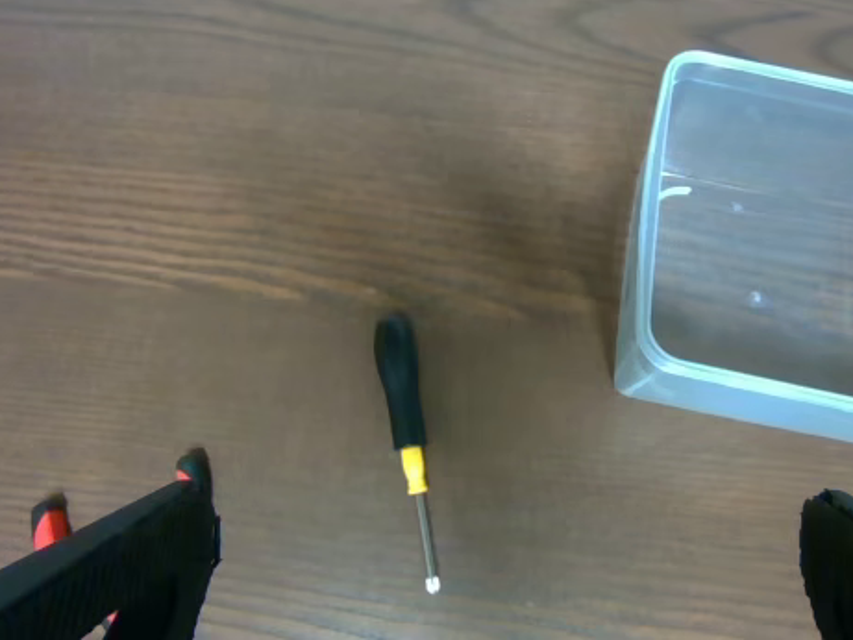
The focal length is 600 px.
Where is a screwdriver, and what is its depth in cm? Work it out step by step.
Location: (393, 332)
Endpoints: (390, 315), (430, 591)
Size in the image = sqrt((430 - 390)^2 + (591 - 315)^2) = 279 px
Physical size: about 15.1 cm
Depth = focal length * physical size / size in the image = 600 * 15.1 / 279 = 32.5 cm
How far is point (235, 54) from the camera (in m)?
0.426
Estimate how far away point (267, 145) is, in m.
0.400
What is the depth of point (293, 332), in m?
0.354
